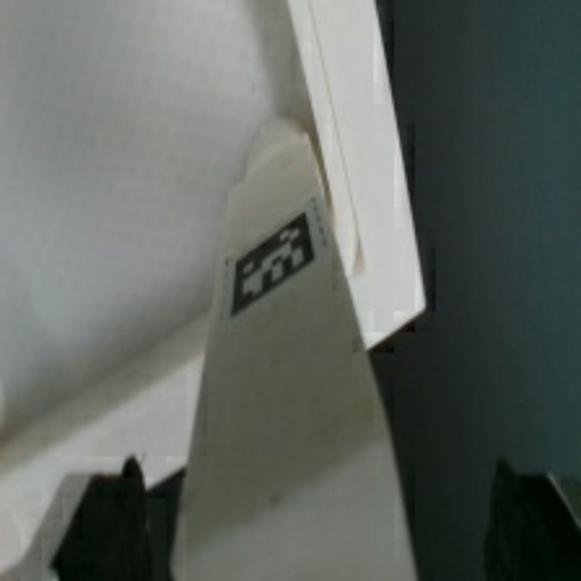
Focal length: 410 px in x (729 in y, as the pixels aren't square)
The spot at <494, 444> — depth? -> I'd estimate 227 mm.
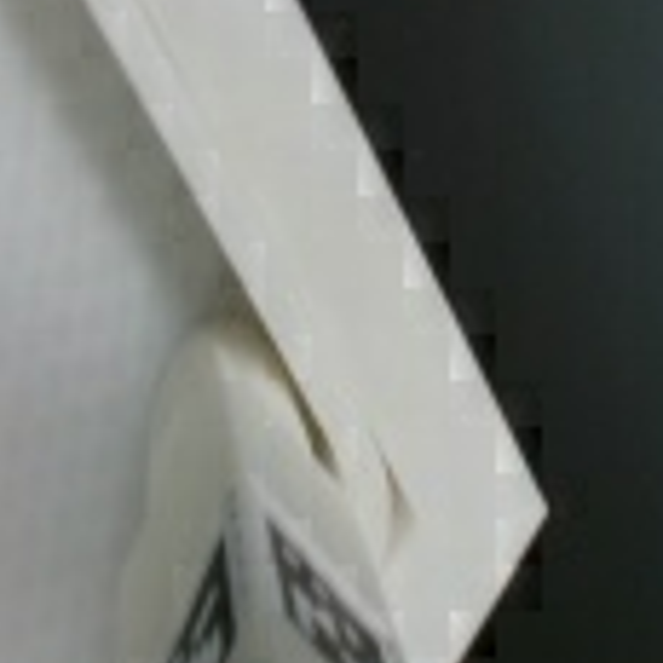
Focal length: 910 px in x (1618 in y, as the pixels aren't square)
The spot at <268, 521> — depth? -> I'd estimate 122 mm.
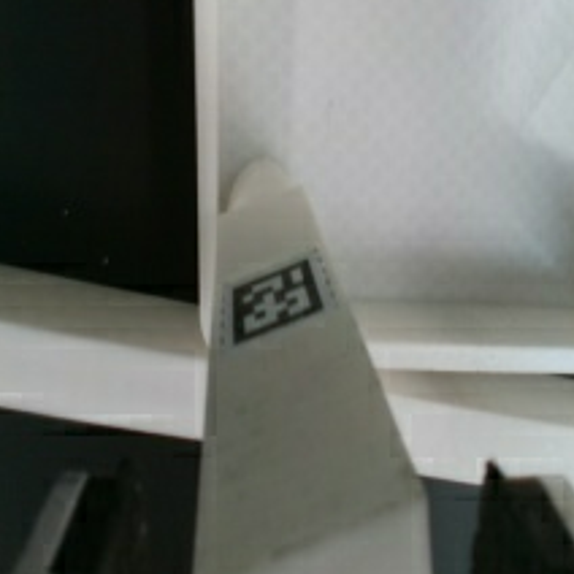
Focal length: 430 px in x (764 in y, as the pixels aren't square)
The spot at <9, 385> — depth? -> I'd estimate 160 mm.
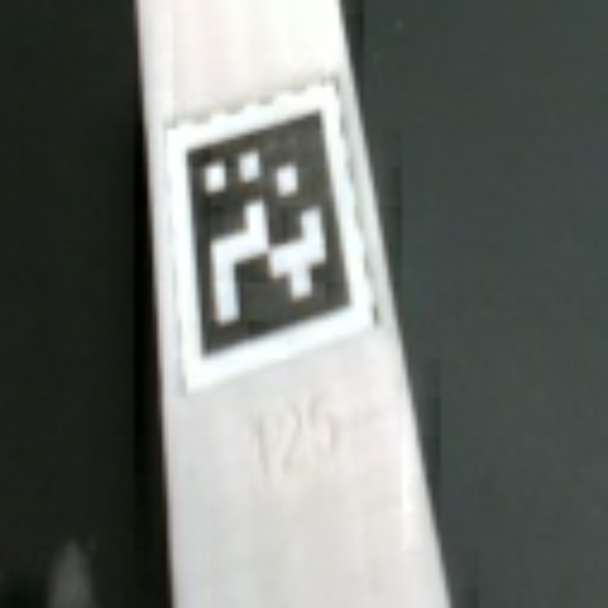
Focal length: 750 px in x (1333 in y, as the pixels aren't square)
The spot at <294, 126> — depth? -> I'd estimate 110 mm.
